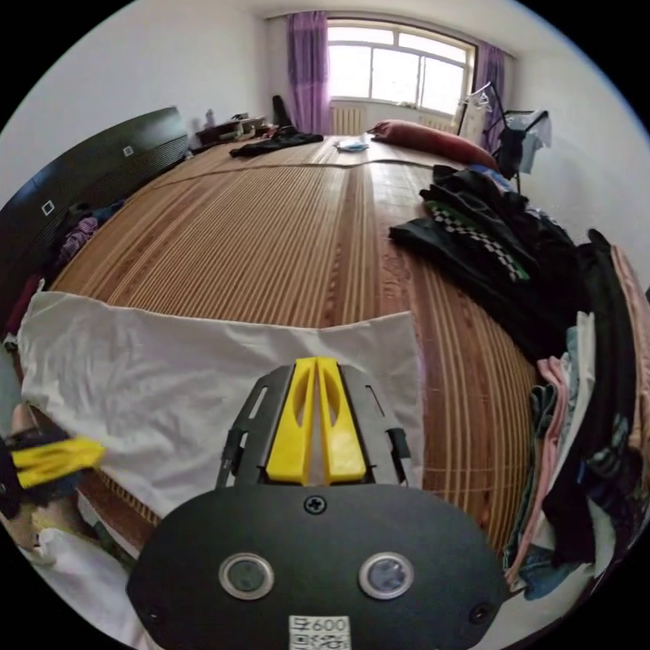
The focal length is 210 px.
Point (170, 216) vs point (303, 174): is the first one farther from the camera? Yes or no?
No

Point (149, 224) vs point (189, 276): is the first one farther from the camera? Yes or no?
Yes

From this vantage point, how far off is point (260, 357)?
0.47 meters

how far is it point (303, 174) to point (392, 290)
1.12 meters

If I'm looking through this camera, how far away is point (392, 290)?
0.52 meters

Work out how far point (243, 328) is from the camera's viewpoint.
0.51 meters

